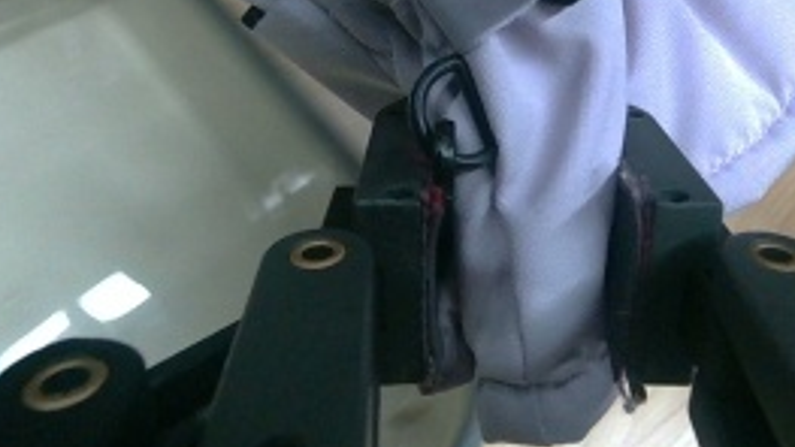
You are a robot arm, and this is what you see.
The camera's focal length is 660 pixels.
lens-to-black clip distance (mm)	85
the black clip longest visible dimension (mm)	14
